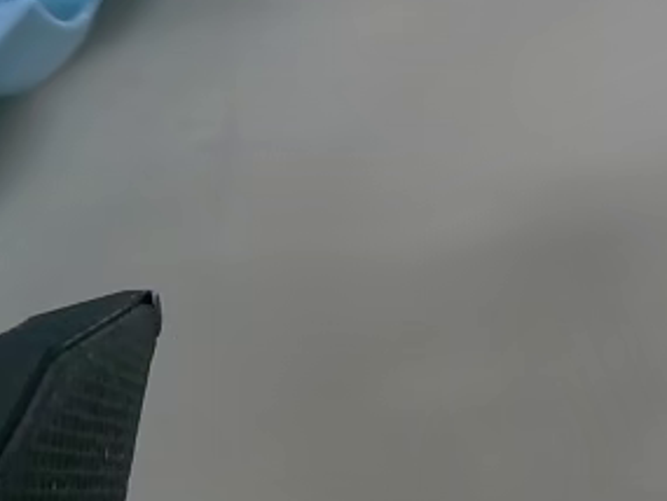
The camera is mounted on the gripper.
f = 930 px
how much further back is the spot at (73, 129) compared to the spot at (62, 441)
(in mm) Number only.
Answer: 125
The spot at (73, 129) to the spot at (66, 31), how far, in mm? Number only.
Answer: 21
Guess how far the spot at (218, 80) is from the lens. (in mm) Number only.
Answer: 200
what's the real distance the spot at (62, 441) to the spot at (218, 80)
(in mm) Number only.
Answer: 136
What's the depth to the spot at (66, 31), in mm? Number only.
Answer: 188
